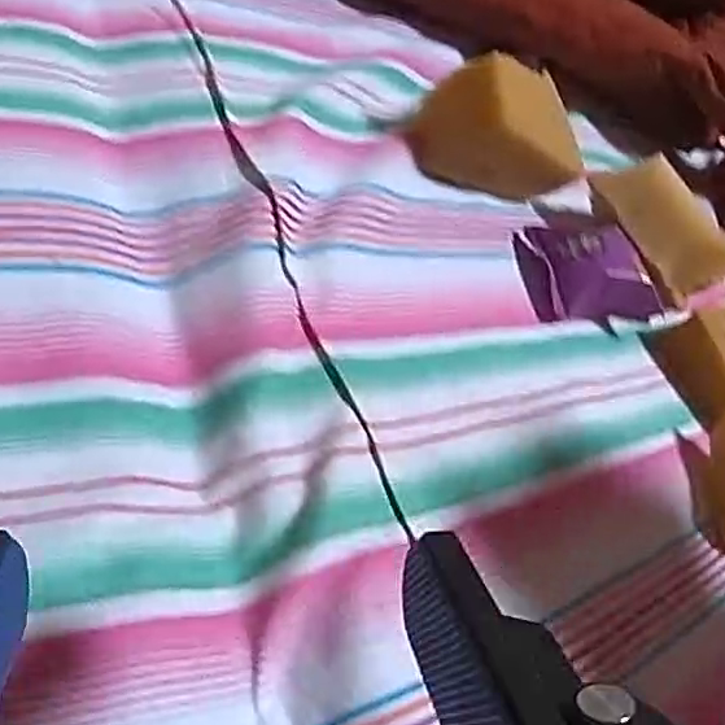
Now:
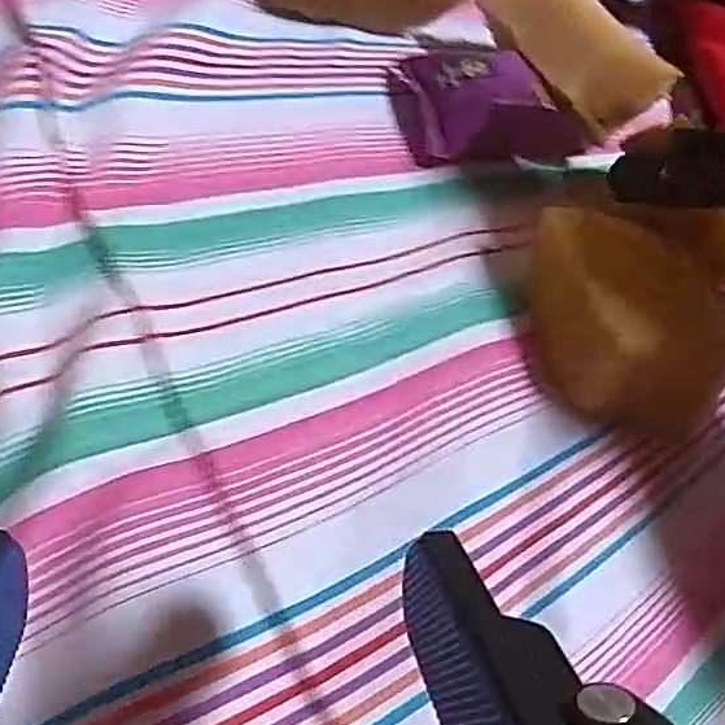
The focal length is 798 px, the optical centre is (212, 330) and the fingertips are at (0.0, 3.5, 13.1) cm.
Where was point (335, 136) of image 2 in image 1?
[484, 292]
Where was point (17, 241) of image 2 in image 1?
[272, 362]
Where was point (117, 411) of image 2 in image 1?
[355, 505]
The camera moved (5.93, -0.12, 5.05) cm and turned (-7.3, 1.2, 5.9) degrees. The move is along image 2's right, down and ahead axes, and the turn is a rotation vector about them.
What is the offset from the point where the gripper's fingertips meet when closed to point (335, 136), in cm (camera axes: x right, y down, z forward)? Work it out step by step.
In image 1: (484, 292)
Lens distortion: too large to triangulate
Estimated depth ≈ 26.0 cm
Right of the camera ≈ 4.1 cm
Down from the camera ≈ -6.5 cm
From the fingertips = (right, down, depth) - fingertips = (4.1, -6.5, 26.0) - (0.0, 3.5, 13.1) = (4.1, -10.0, 12.9) cm
Between the fingers? no
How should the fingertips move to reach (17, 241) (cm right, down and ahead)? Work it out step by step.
In image 1: (272, 362)
Lens distortion: small
Without the rotation = (272, 362) rotated by (7.3, -1.2, -5.9) degrees = (253, 255)
Parallax in x = 253 - 17 = 236 px
Pixels from centre = 253 - 212 = 41 px
Depth = (focal length · move right - pixels from centre · move ahead) / parallax = (798 · 5.93 - 41 · 5.05) / 236 = (4732.14 - 207.05) / 236 = 4525.09 / 236 = 19.2 cm
Right of the camera = (x - centre x) · depth / focal length = (17 - 212) · 19.2 / 798 = -4.7 cm
Down from the camera = (y - centre y) · depth / focal length = (241 - 330) · 19.2 / 798 = -2.1 cm
From the fingertips = (right, down, depth) - fingertips = (-4.7, -2.1, 19.2) - (0.0, 3.5, 13.1) = (-4.7, -5.6, 6.1) cm
Between the fingers? no
